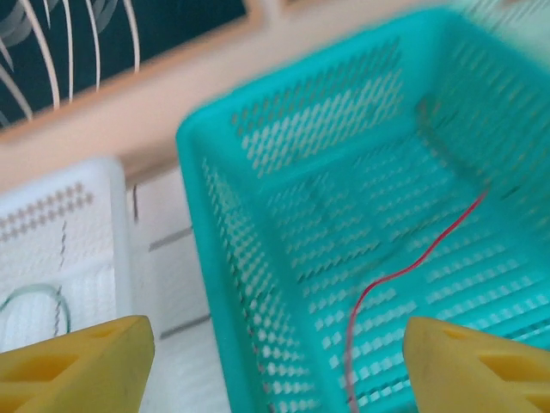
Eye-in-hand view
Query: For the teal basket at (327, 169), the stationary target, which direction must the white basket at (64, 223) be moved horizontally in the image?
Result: right
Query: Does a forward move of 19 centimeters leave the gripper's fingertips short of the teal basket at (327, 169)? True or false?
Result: true
